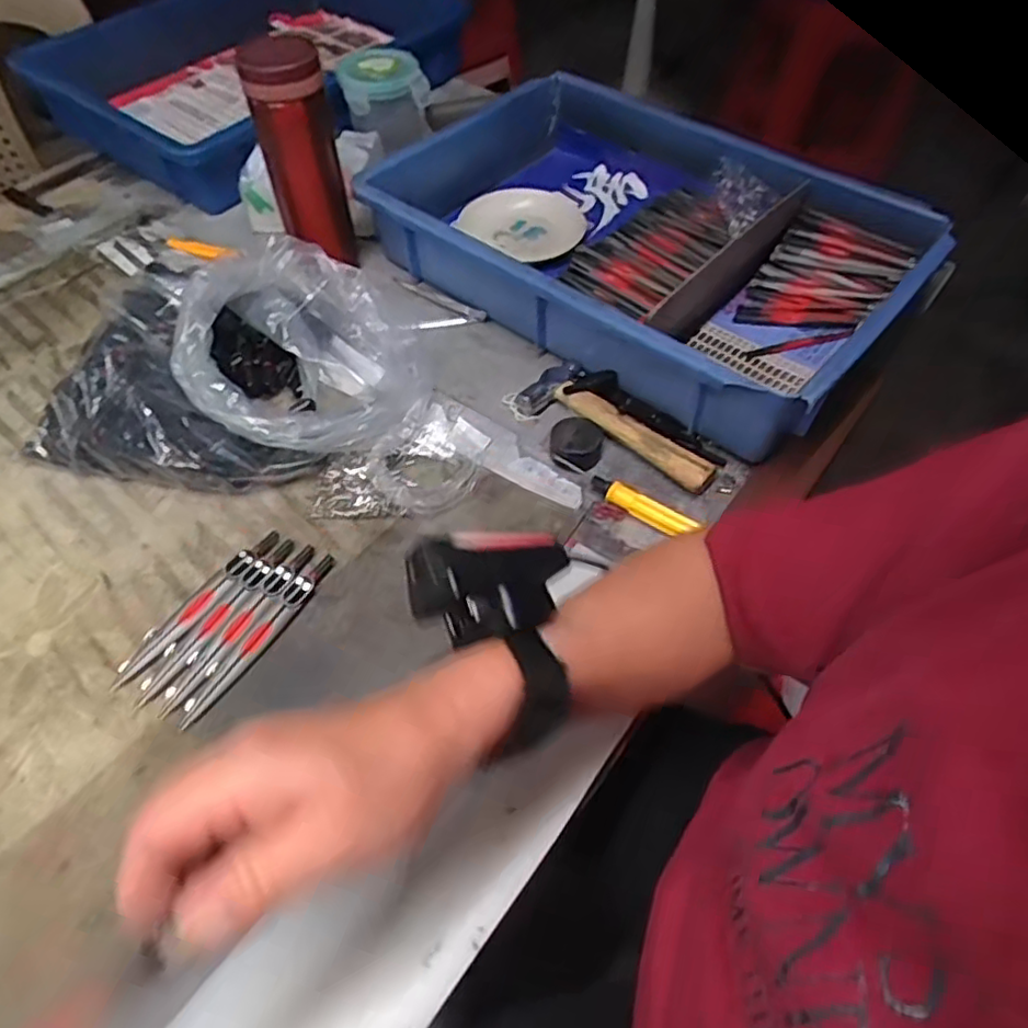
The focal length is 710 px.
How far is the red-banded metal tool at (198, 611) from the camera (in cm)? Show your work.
Opposite edges: (113, 685), (280, 535)
True size across the view ≈ 14.3 cm
Size in pixels = √((280 − 113)² + (685 − 535)²) = 224 px
Distance from the camera = focal length × true size ÷ size in pixels = 710 × 14.3 ÷ 224 = 45.3 cm
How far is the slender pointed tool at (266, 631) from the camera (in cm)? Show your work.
Opposite edges: (334, 559), (178, 724)
True size across the view ≈ 14.0 cm
Size in pixels = √((334 − 178)² + (724 − 559)²) = 227 px
Distance from the camera = focal length × true size ÷ size in pixels = 710 × 14.0 ÷ 227 = 43.8 cm
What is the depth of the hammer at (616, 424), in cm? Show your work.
Opposite edges: (527, 386), (717, 473)
True size across the view ≈ 16.0 cm
Size in pixels = √((717 − 527)² + (473 − 386)²) = 209 px
Distance from the camera = focal length × true size ÷ size in pixels = 710 × 16.0 ÷ 209 = 54.4 cm
